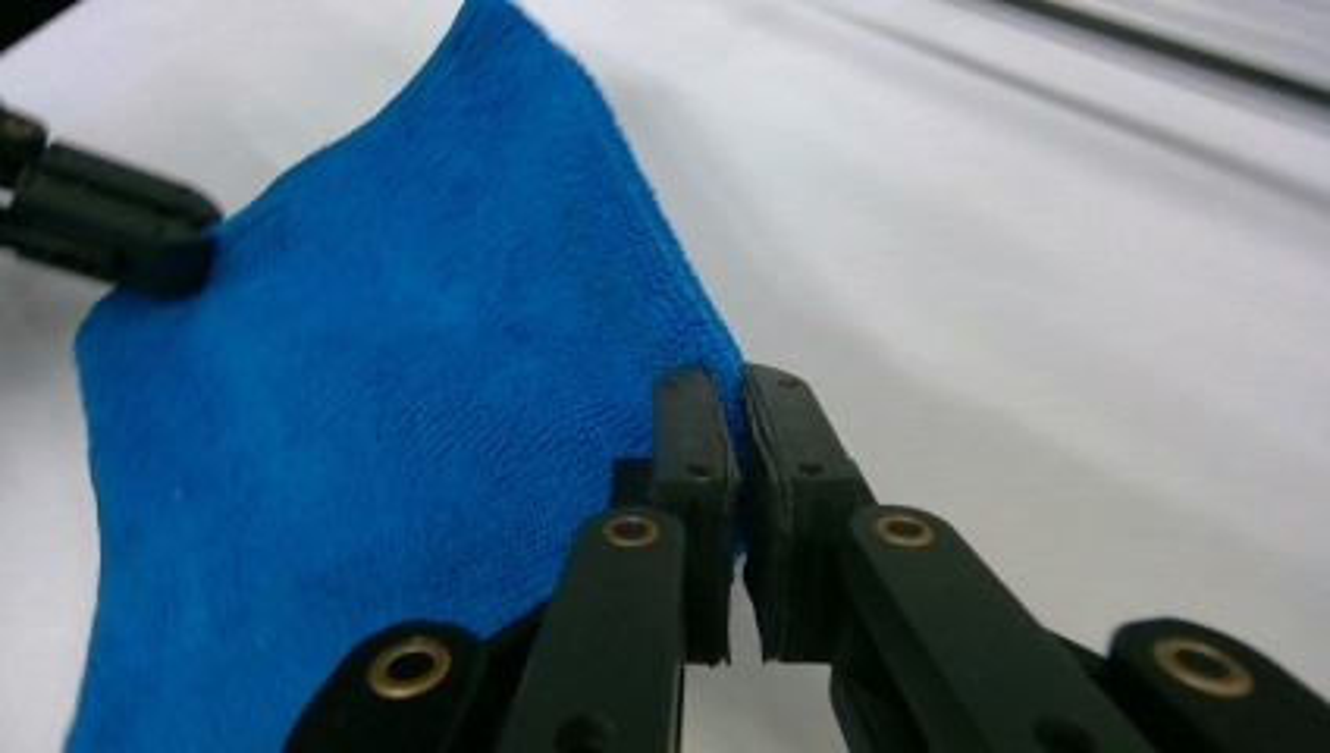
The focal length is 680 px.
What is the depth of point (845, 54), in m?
0.196
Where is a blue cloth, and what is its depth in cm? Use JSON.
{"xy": [368, 415], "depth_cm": 16.6}
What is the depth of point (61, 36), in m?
0.300
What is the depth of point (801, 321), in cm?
16.2
